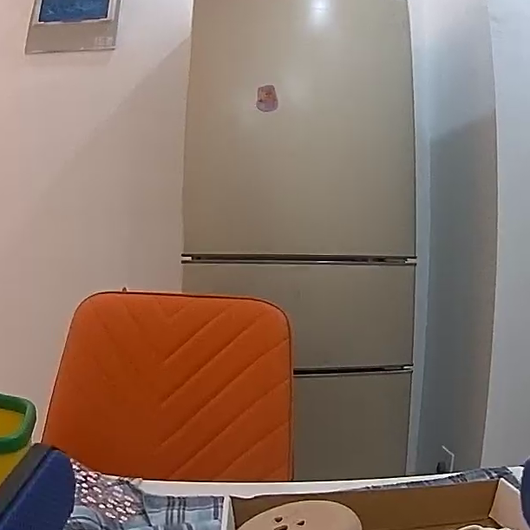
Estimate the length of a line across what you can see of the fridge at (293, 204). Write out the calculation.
Actual size ≈ 51.2 cm
Endpoints: (182, 204), (415, 204)
Size in pixels = 415 - 182 = 233 px
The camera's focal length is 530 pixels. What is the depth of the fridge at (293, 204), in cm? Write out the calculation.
Distance = focal length * actual size / size in pixels = 530 * 51.2 / 233 = 116.5 cm
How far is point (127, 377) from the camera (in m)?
0.720
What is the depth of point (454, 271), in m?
1.534
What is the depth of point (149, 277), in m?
1.592
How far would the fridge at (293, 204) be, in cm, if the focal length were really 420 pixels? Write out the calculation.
Distance = focal length * actual size / size in pixels = 420 * 51.2 / 233 = 92.3 cm
